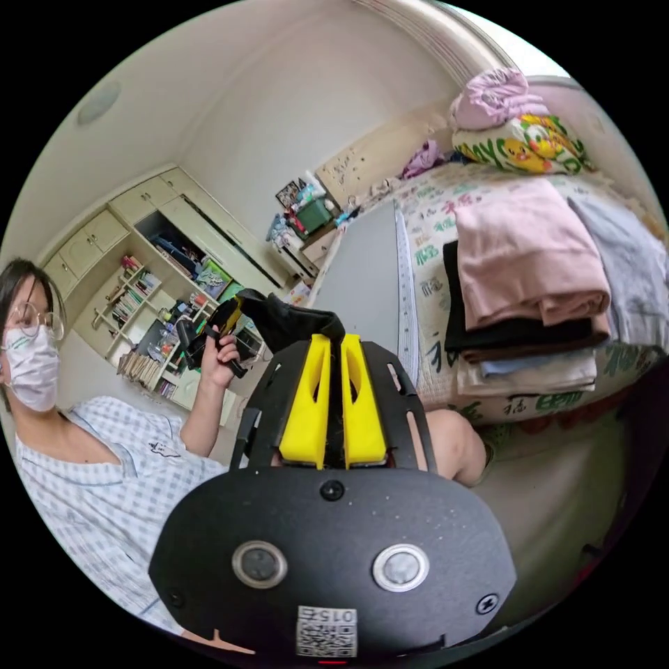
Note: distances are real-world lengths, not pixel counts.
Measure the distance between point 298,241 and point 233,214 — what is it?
4.413ft

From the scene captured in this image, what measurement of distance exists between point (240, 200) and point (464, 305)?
3.182m

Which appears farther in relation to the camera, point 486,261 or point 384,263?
point 384,263

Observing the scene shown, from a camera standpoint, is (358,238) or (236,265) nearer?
(358,238)

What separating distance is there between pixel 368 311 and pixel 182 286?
8.062ft

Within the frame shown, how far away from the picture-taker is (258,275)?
2664 mm

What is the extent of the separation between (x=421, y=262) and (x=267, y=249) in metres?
2.798

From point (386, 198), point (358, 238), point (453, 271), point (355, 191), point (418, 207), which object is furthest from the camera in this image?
point (355, 191)

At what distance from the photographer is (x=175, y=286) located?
2.014 m

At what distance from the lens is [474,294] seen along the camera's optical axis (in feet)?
1.014

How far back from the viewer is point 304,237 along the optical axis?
2.243 m

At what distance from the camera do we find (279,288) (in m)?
2.926

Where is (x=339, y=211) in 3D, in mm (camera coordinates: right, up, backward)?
(96, 1538, -2103)

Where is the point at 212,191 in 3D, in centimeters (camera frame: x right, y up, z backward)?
(-181.3, 222.7, -214.8)

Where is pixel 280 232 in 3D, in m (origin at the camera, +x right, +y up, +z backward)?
(-0.620, 1.269, -2.120)

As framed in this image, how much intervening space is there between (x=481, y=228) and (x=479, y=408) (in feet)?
1.245

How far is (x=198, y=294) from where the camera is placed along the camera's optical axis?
201.1 centimetres

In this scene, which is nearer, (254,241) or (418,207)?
(418,207)

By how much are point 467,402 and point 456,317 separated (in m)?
0.186

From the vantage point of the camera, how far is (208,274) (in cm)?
216.3

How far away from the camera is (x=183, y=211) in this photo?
187.2 centimetres

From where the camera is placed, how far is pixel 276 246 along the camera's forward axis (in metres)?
2.218

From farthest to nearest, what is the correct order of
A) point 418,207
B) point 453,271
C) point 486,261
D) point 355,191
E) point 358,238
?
point 355,191 > point 358,238 > point 418,207 > point 453,271 > point 486,261
